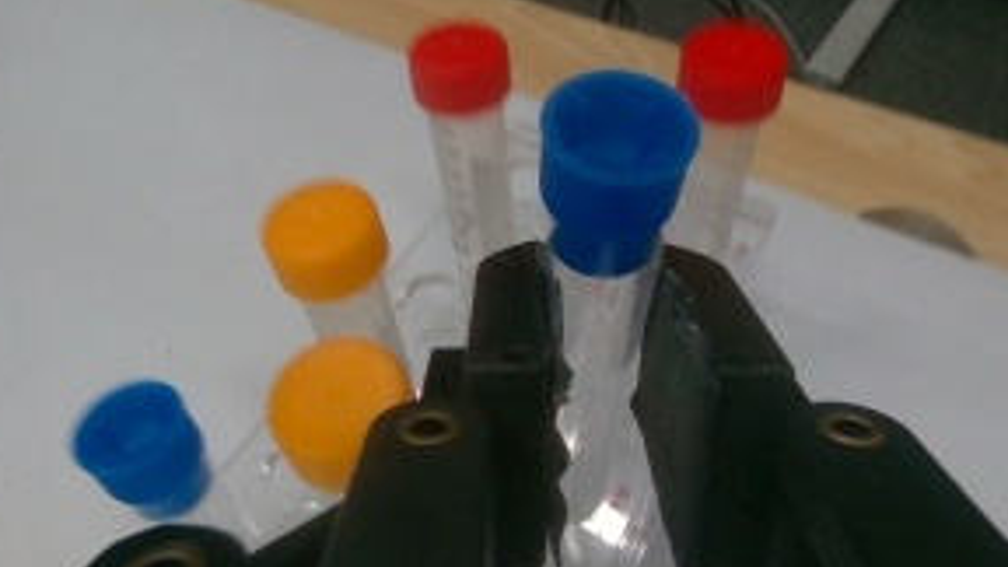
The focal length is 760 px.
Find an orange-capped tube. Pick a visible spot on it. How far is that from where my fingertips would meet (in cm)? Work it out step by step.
Where the fingertips would meet: at (580, 312), depth ≈ 11.2 cm
Orange-capped tube: at (323, 222), depth ≈ 13.1 cm
Ahead = object depth − fingertip depth = 13.1 − 11.2 = 1.9 cm
Right of the fingertips ≈ -4.3 cm
Down from the fingertips ≈ -1.4 cm
Straight-line distance = √(ahead² + right² + down²) = √(1.9² + (-4.3)² + (-1.4)²) = 4.9 cm
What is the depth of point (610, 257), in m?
0.072
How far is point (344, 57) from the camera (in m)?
0.374
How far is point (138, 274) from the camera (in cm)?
28.8
